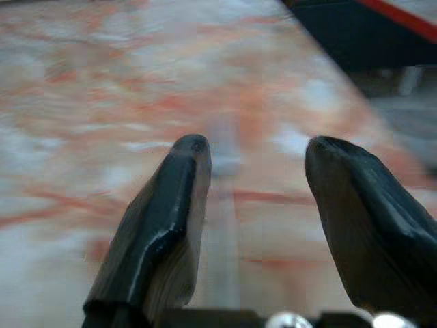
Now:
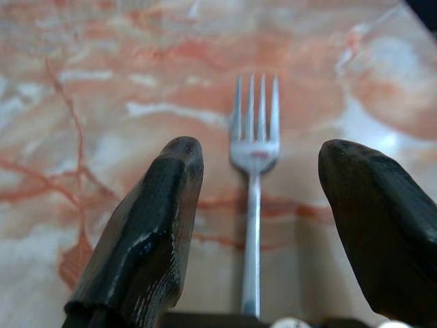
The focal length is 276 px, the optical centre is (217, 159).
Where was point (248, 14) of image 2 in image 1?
[211, 73]
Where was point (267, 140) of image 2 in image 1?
moved
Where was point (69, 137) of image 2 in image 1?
[85, 170]
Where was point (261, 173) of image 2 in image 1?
moved
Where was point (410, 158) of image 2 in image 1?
hidden
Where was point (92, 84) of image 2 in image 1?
[98, 133]
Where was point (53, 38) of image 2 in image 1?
[62, 105]
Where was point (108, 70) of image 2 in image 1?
[109, 122]
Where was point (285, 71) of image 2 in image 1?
[241, 110]
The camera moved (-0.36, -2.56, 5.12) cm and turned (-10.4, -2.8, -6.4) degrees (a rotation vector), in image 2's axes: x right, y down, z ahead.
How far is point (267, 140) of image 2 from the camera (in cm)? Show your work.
Same point in image 1: it moved, so can't triangulate
Depth ≈ 13.1 cm
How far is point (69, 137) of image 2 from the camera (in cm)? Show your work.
Same point in image 1: (85, 170)
Lens distortion: small
With the camera's turn undone = (85, 170) rotated by (10.4, 2.8, 6.4) degrees = (102, 106)
Parallax in x = 102 − 69 = 33 px
Pixels from centre = 102 − 217 = -115 px
Depth = (focal length × move right − pixels from centre × move ahead) ÷ parallax = (276 × (-0.36) − (-115) × 5.12) ÷ 33 = (-99.36 − (-588.8)) ÷ 33 = 489.44 ÷ 33 = 14.8 cm
